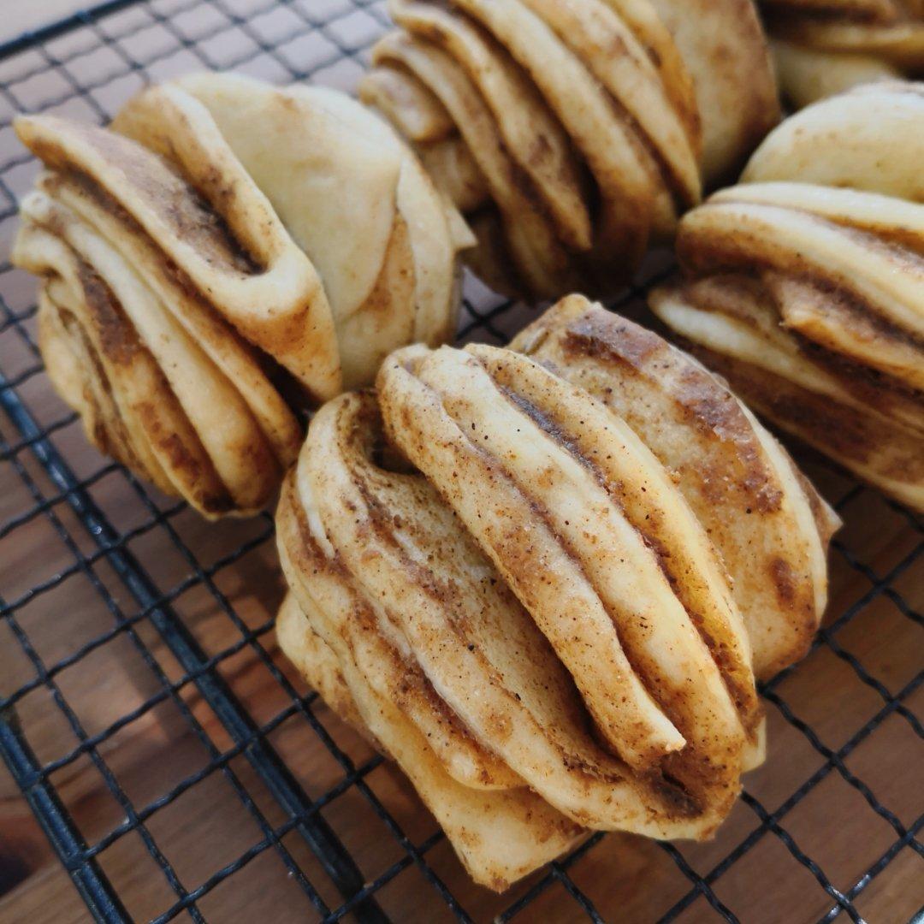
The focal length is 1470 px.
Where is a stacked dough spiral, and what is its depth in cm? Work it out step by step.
Position in the image: (550, 583)
Edges: (393, 357), (716, 823)
Apparent size = √((716 − 393)² + (823 − 357)²) = 567 px
Actual size ≈ 7.5 cm
Depth = focal length × actual size / apparent size = 1470 × 7.5 / 567 = 19.4 cm
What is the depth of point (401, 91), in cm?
24.4
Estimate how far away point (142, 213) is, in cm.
20.9
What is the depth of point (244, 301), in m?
0.205
